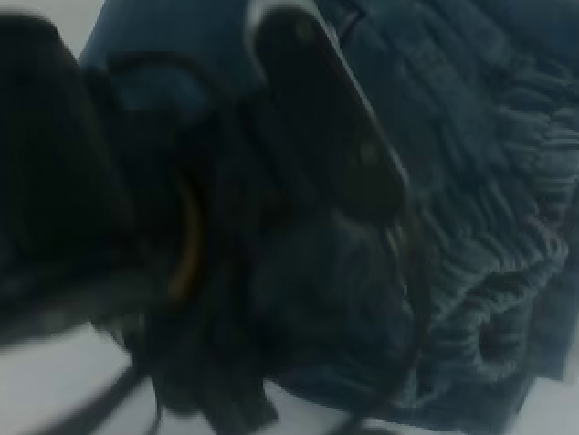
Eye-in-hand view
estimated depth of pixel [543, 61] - 508 mm
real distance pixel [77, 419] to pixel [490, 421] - 197 mm
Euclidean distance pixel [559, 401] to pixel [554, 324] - 33 mm
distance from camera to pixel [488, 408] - 477 mm
